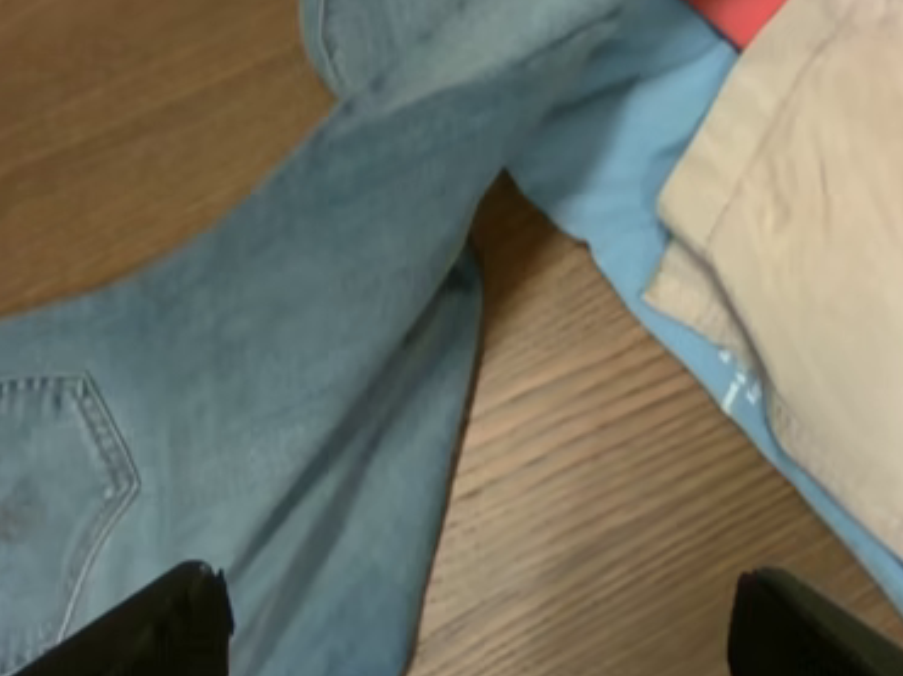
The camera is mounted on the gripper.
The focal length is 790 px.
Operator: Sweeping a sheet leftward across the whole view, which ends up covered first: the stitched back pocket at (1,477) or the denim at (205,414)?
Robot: the denim
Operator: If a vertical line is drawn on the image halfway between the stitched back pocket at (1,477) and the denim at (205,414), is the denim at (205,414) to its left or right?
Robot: right
